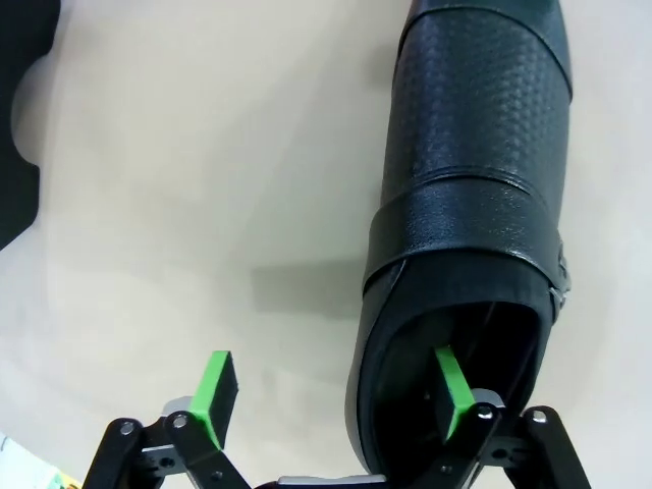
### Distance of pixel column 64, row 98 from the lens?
0.181 m

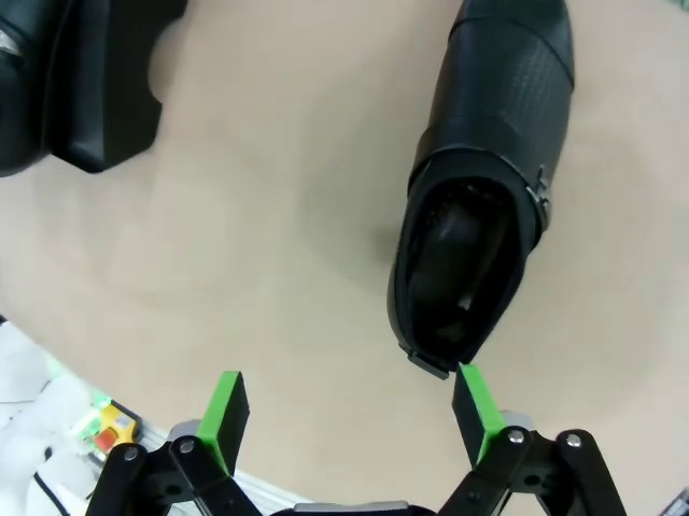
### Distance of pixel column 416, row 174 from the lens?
0.190 m

